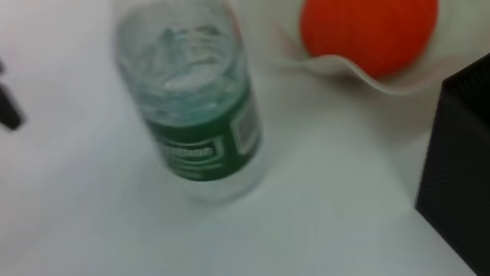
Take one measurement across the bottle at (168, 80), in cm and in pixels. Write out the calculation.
Real size ~ 5.8 cm
Edge pixels: (126, 90), (247, 63)
Size in pixels = sqrt((247 - 126)**2 + (90 - 63)**2) = 124 px
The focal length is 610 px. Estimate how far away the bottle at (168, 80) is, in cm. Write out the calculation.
Depth = focal length * real size / size in pixels = 610 * 5.8 / 124 = 28.5 cm
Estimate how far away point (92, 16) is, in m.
0.454
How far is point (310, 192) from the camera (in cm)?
36.2
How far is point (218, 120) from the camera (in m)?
0.299
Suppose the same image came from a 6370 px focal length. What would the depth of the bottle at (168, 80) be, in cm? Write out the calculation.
Depth = focal length * real size / size in pixels = 6370 * 5.8 / 124 = 298.0 cm
